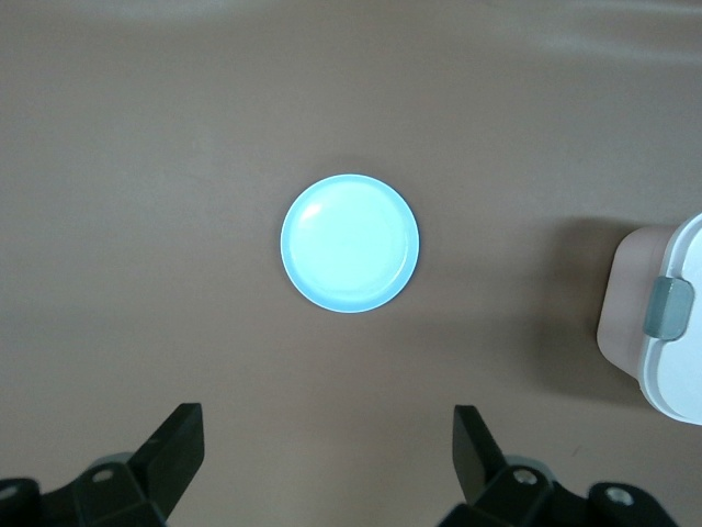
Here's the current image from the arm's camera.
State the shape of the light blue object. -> It is round.
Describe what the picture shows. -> A light blue round dish sits on a plain greyish-beige surface, with part of a white lidded container at the right and two black gripper fingers at the bottom.
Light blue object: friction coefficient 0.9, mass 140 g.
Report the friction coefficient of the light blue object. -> 0.9
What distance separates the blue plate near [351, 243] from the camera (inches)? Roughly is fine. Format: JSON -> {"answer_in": 23}
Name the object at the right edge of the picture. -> It is a white container with a lid and a grey clip, partly out of view.
